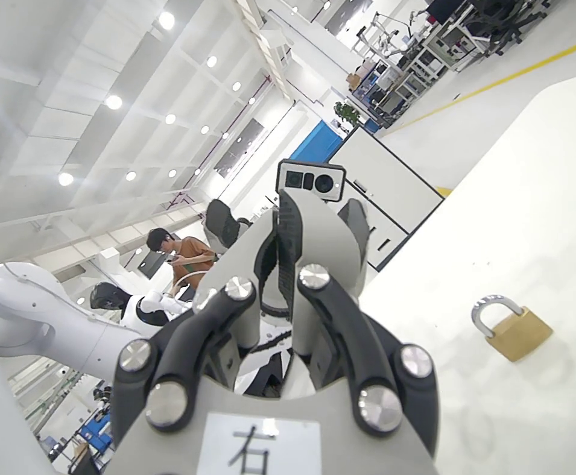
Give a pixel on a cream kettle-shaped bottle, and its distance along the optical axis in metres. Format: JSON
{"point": null, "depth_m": null}
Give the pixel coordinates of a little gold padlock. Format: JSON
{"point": [514, 329]}
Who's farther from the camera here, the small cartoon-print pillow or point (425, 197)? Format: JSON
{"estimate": null}
